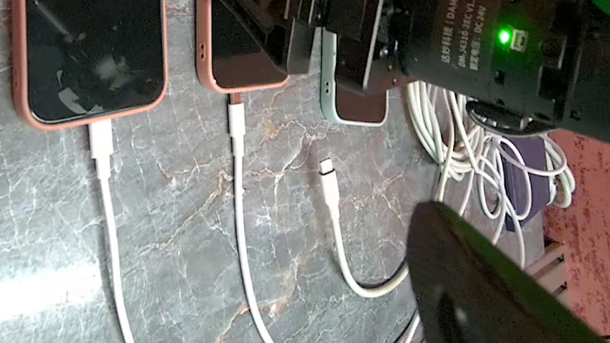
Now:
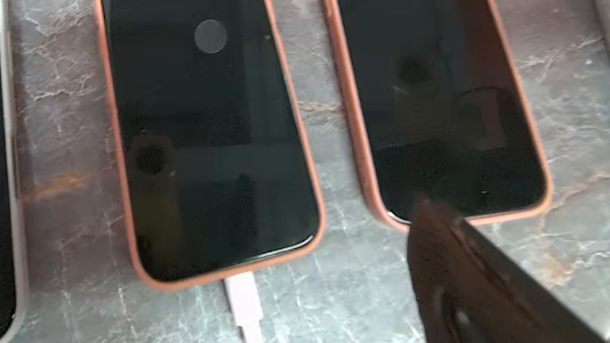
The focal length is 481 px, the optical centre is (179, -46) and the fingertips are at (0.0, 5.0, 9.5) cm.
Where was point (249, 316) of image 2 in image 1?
[103, 151]
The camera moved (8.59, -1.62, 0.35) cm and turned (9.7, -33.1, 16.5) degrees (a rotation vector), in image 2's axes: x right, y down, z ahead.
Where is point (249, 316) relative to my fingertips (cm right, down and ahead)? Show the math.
Same point in image 1: (103, 151)
Lens distortion: small
Without the rotation = (103, 151) rotated by (-9.7, 33.1, -16.5) degrees = (490, 260)
Parallax in x = 490 − 249 = 241 px
Pixels from centre = 490 − 179 = 311 px
Depth = (focal length × move right − pixels from centre × move ahead) / parallax = (481 × 8.59 − 311 × 0.35) / 241 = (4131.79 − 108.85) / 241 = 4022.94 / 241 = 16.7 cm
Right of the camera ≈ 2.4 cm
Down from the camera ≈ 11.8 cm
Offset = (right, down, depth) − fingertips = (2.4, 11.8, 16.7) − (0.0, 5.0, 9.5) = (2.4, 6.8, 7.2) cm
Between the fingers? no
